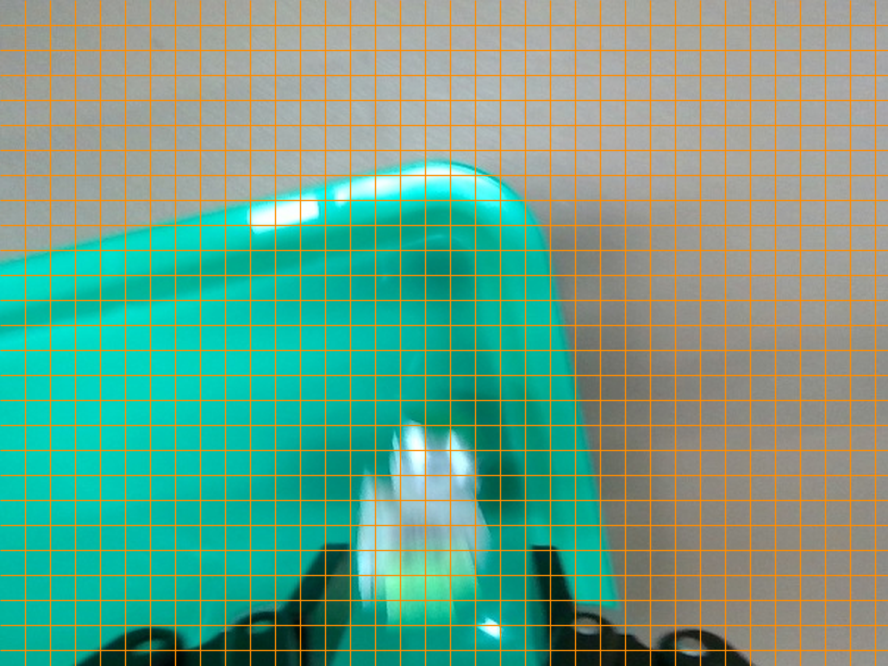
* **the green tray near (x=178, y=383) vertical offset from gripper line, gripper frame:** Up by 47mm.
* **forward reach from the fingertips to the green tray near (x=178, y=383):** 64mm.
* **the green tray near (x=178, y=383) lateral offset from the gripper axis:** Left by 107mm.
